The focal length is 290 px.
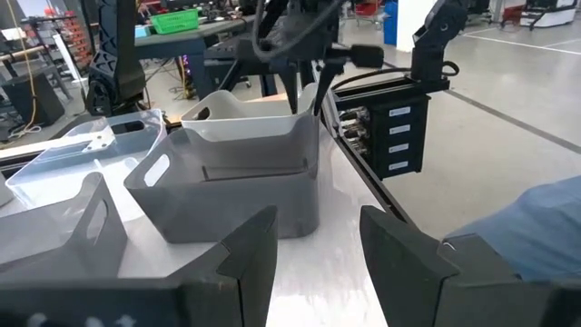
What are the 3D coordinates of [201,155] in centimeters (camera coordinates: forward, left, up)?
(40.3, 12.5, 1.4)

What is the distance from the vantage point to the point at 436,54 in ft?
1.845

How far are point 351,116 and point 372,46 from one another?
258 mm

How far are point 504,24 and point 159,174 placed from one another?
554.6 cm

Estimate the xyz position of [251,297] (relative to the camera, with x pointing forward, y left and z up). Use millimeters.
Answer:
(66, 10, -30)

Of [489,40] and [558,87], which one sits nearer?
[558,87]

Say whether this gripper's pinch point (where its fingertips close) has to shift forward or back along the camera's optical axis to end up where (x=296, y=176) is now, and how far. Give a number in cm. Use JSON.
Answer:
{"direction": "forward", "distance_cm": 15.3}

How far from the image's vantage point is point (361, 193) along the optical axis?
0.360 metres

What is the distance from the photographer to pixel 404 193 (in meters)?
1.535

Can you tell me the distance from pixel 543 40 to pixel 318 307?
4787mm

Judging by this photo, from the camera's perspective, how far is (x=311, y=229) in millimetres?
307

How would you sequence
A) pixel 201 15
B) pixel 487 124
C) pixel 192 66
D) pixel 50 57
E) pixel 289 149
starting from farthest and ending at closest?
pixel 50 57
pixel 487 124
pixel 201 15
pixel 192 66
pixel 289 149

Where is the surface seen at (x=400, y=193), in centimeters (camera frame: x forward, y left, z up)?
(153.1, -56.2, -14.5)

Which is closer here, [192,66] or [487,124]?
[192,66]

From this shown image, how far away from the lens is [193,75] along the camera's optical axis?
0.937 m

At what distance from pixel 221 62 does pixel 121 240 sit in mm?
644

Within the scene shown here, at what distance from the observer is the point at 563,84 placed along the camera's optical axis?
2398 millimetres

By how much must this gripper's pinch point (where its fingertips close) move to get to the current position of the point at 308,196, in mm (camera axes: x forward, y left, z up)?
(168, -4, -10)

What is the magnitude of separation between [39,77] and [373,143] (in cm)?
401.3

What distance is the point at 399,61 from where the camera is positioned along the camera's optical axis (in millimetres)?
3434

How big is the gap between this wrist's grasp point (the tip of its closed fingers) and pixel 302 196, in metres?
0.166

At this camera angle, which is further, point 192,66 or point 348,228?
point 192,66

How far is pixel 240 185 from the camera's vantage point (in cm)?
27.0

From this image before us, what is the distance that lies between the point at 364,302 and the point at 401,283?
0.188m

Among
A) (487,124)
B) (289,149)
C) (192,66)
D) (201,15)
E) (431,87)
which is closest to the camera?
(289,149)

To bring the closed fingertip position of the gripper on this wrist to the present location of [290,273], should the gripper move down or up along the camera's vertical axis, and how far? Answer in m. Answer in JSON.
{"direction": "down", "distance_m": 0.081}

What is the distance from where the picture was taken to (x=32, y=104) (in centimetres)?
313.6
